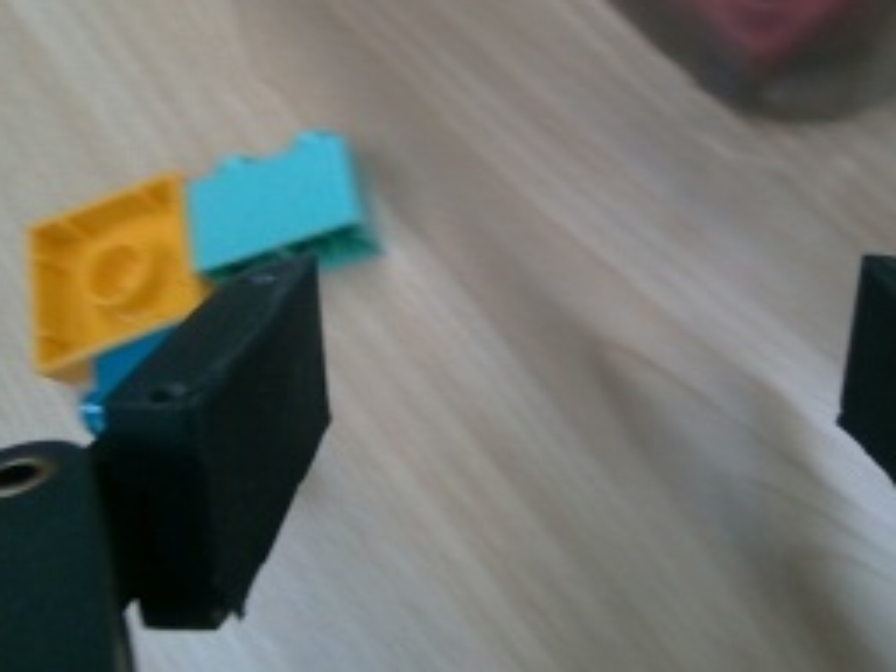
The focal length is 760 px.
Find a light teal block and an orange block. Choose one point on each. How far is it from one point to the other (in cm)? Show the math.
Light teal block: at (278, 201), depth ≈ 13.8 cm
Orange block: at (110, 271), depth ≈ 14.4 cm
Difference across the image ≈ 3.6 cm
Depth difference = 14.4 - 13.8 = 0.6 cm
Distance = sqrt(difference across the image^2 + depth difference^2) = sqrt(3.6^2 + 0.6^2) = 3.6 cm
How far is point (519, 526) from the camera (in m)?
0.124
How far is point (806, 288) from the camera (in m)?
0.132
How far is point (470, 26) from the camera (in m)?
0.166
